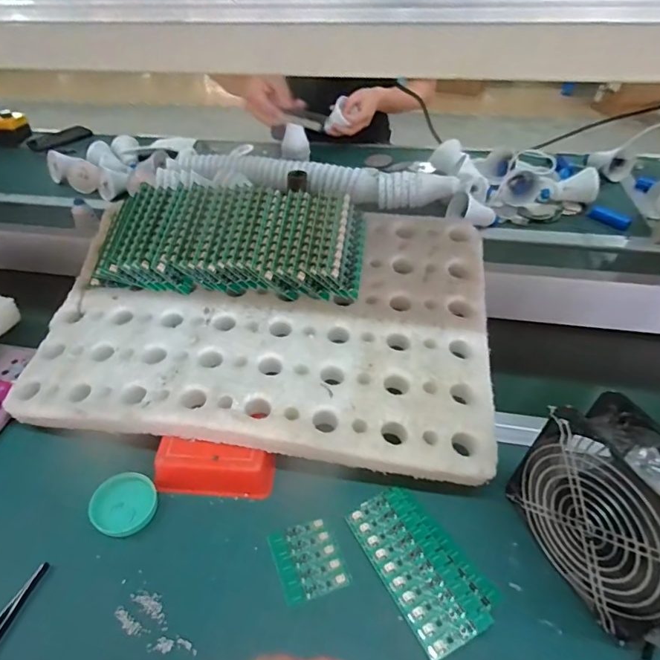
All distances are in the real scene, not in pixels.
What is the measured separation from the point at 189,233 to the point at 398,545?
0.440 m

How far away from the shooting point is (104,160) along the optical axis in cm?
95.4

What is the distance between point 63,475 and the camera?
0.449m

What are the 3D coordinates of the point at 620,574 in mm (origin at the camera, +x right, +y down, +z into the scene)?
(221, 189, 346)

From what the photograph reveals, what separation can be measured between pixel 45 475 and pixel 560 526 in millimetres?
519

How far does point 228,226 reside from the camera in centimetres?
57.2

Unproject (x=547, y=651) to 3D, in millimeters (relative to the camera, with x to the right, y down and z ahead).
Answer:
(177, 265, 358)

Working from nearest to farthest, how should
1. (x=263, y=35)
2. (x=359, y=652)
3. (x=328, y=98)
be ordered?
1. (x=263, y=35)
2. (x=359, y=652)
3. (x=328, y=98)

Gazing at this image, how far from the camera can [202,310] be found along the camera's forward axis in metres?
0.555

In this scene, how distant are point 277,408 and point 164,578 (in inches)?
7.62

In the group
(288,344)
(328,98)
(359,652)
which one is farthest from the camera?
(328,98)

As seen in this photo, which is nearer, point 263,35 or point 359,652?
point 263,35

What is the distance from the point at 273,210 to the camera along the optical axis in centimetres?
58.9

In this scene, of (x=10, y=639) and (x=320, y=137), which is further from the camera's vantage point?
(x=320, y=137)

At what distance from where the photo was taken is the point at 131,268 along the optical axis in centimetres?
54.9

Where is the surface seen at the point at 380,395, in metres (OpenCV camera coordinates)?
(0.052, 0.072, 0.474)

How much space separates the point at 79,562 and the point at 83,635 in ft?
0.217

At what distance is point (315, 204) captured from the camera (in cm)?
59.9

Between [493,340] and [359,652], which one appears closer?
[359,652]

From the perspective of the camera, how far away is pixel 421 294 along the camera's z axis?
574 millimetres

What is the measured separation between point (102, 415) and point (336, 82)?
0.951 m

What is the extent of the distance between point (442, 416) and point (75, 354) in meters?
0.435

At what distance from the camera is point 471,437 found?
0.450m
